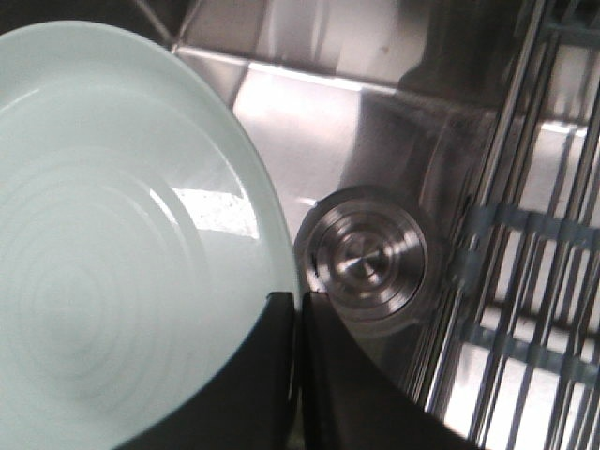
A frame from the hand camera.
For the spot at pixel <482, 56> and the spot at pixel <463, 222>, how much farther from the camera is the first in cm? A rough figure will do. roughly 13 centimeters
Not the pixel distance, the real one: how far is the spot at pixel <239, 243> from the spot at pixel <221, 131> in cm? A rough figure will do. roughly 4 centimeters
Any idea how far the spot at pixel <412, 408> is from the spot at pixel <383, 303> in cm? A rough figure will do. roughly 36 centimeters
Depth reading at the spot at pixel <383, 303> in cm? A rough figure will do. roughly 43 centimeters
